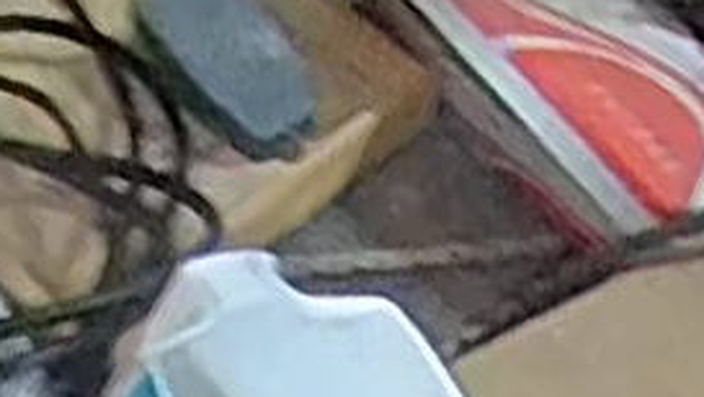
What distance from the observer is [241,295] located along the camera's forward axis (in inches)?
27.42

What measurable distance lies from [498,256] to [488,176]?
44 millimetres

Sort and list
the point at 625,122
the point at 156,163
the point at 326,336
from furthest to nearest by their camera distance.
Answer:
the point at 156,163 > the point at 625,122 > the point at 326,336

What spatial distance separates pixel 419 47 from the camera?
89.1 centimetres

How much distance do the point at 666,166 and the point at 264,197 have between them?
21.5cm

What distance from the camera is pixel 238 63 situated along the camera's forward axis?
0.89 meters

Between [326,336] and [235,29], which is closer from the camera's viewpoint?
[326,336]

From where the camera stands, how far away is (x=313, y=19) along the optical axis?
3.096 feet

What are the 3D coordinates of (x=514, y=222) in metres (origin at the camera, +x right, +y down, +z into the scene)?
(0.085, 0.013, 0.891)

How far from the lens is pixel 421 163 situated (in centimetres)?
90.7

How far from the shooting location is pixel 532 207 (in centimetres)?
87.6

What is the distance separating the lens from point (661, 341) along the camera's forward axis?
29.22 inches

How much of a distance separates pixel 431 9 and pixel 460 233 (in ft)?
0.41

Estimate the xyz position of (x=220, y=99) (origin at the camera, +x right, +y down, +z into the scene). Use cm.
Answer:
(-7.1, -5.4, 89.9)

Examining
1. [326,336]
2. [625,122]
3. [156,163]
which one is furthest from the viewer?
[156,163]

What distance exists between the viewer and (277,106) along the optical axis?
88.7 cm

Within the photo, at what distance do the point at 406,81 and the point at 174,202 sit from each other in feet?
0.49

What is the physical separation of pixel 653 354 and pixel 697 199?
8.2 cm

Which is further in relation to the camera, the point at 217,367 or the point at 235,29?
the point at 235,29

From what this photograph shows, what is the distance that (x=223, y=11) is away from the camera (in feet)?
2.90

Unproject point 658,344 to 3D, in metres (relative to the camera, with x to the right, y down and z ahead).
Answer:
(0.134, 0.064, 0.742)

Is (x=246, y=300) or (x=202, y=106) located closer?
(x=246, y=300)

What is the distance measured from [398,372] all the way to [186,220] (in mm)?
217
